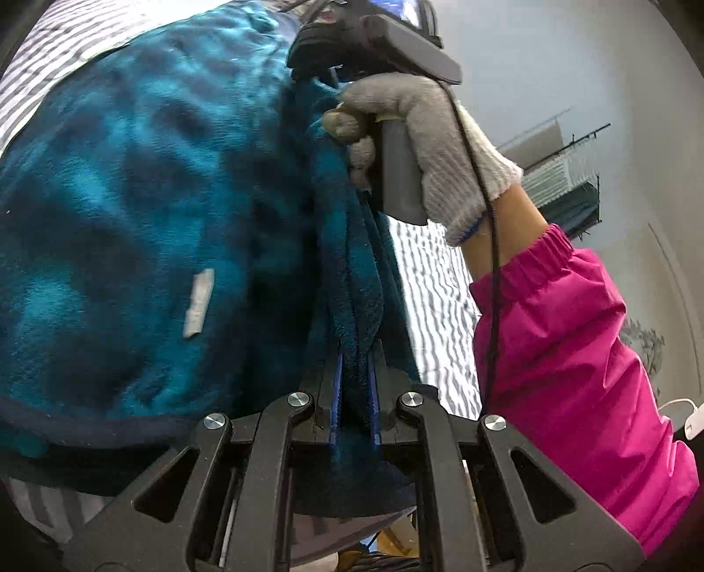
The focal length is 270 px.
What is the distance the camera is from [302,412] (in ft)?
0.248

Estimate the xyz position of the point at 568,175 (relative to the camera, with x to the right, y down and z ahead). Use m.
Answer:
(1.828, -0.894, 1.631)

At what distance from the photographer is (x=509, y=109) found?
5.011 ft

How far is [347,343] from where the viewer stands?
0.115 meters

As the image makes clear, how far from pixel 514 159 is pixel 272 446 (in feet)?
8.775

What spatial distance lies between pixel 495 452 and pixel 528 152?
267.1 cm

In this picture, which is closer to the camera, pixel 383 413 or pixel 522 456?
pixel 522 456

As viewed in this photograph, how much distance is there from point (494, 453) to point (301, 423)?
57mm

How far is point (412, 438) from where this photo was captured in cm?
6.8

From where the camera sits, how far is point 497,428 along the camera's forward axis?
0.210ft

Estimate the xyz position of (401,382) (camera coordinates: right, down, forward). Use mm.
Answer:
(18, 36, 92)

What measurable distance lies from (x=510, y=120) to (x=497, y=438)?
2.379 meters

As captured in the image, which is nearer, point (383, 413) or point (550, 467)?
point (550, 467)

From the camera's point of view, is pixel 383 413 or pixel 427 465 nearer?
pixel 427 465

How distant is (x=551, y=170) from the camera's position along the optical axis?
162.5 centimetres

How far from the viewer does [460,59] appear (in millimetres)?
1225

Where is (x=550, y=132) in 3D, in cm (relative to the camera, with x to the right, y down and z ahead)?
(171.9, -129.4, 163.3)

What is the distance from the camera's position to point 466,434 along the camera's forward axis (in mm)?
67

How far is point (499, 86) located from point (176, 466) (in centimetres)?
223.8

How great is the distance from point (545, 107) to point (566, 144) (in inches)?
21.62

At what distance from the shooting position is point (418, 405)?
0.252 feet
